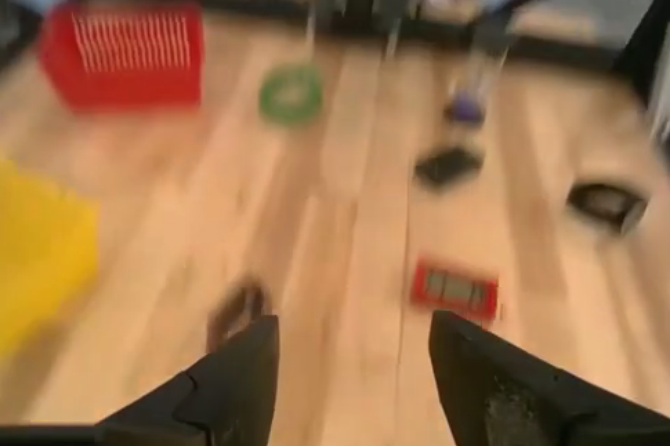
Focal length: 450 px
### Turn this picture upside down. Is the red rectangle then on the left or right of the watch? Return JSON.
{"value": "left"}

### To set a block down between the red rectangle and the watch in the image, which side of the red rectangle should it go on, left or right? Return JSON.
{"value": "left"}

